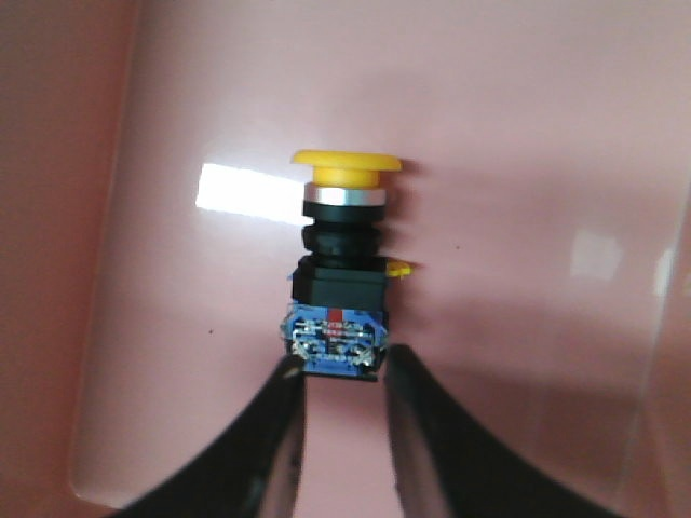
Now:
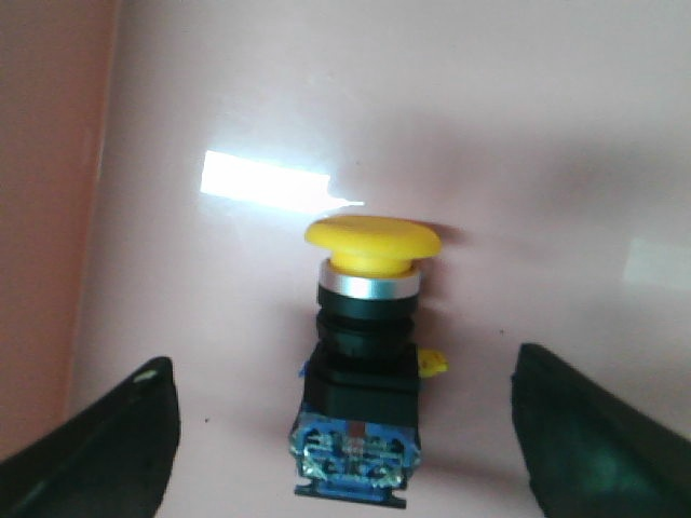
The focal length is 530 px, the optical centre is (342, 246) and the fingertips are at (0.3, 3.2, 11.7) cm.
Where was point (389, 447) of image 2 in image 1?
[362, 329]
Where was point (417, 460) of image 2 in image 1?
[385, 339]
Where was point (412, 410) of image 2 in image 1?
[381, 298]
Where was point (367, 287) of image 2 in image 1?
[342, 195]
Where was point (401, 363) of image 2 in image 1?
[371, 262]
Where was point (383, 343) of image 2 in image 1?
[356, 243]
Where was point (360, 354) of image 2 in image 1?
[336, 252]
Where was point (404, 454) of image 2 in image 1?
[375, 336]
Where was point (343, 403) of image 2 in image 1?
[324, 293]
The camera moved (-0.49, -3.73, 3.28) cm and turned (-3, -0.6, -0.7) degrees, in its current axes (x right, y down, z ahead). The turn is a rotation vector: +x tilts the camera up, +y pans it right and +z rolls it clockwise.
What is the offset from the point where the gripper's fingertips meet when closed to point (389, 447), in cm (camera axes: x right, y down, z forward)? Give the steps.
Match in image 1: (362, 329)
Lens distortion: small
Without the rotation = (362, 329) rotated by (3, 0.6, 0.7) degrees = (367, 301)
Shift in y = 301 - 447 = -146 px
Pixels from centre = 301 - 246 = 55 px
Depth = (focal length * move down - pixels from centre * move ahead) / shift = (530 * (-3.73) - 55 * 3.28) / (-146) = (-1976.9 - 180.4) / (-146) = -2157.3 / (-146) = 14.8 cm
Right of the camera = (x - centre x) * depth / focal length = (389 - 342) * 14.8 / 530 = 1.3 cm
Down from the camera = (y - centre y) * depth / focal length = (447 - 246) * 14.8 / 530 = 5.6 cm
From the fingertips = (right, down, depth) - fingertips = (1.3, 5.6, 14.8) - (0.3, 3.2, 11.7) = (1.0, 2.4, 3.1) cm
Between the fingers? no
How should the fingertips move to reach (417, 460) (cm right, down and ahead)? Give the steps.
Match in image 1: (385, 339)
Lens distortion: small
Without the rotation = (385, 339) rotated by (3, 0.6, 0.7) degrees = (389, 311)
Shift in y = 311 - 460 = -149 px
Pixels from centre = 311 - 246 = 65 px
Depth = (focal length * move down - pixels from centre * move ahead) / shift = (530 * (-3.73) - 65 * 3.28) / (-149) = (-1976.9 - 213.2) / (-149) = -2190.1 / (-149) = 14.7 cm
Right of the camera = (x - centre x) * depth / focal length = (417 - 342) * 14.7 / 530 = 2.1 cm
Down from the camera = (y - centre y) * depth / focal length = (460 - 246) * 14.7 / 530 = 5.9 cm
From the fingertips = (right, down, depth) - fingertips = (2.1, 5.9, 14.7) - (0.3, 3.2, 11.7) = (1.8, 2.7, 3.0) cm
Between the fingers? no
